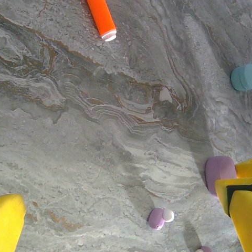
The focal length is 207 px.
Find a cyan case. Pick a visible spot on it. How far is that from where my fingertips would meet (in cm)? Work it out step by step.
Where the fingertips would meet: pixel (126, 203), depth ~ 9.3 cm
Cyan case: pixel (245, 78), depth ~ 31.8 cm
Ahead = object depth - fingertip depth = 31.8 - 9.3 = 22.5 cm
Right of the fingertips ~ 19.0 cm
Down from the fingertips ~ -11.0 cm
Total distance = sqrt(ahead**2 + right**2 + down**2) = sqrt(22.5**2 + 19.0**2 + (-11.0)**2) = 31.4 cm
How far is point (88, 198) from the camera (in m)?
0.18
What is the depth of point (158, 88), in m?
0.24
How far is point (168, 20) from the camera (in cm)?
25.7
